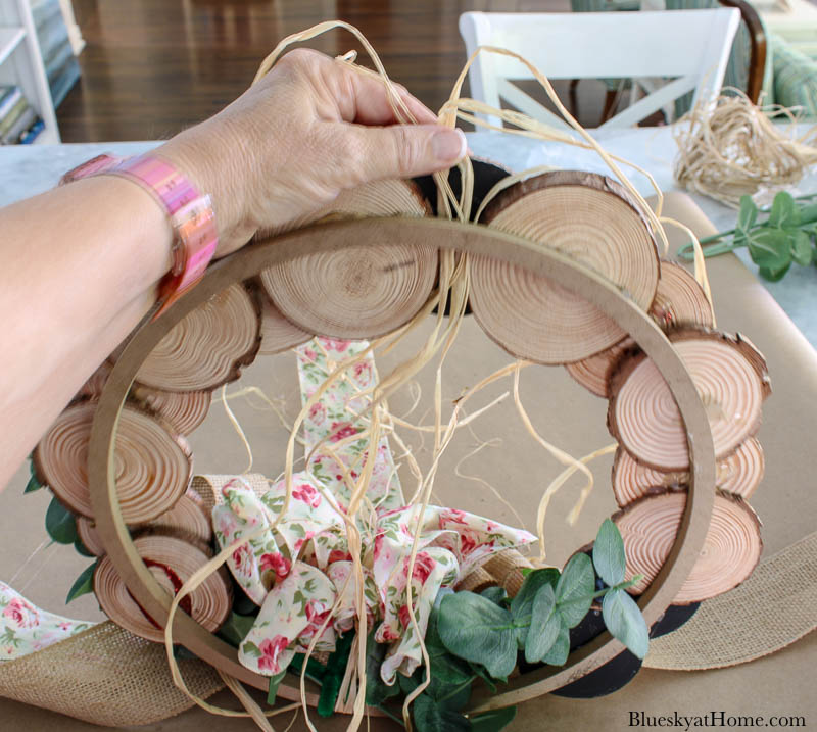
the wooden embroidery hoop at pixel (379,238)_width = 13.5 in
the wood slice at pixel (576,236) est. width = 4.0 in
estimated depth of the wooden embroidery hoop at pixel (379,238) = 25.9 in
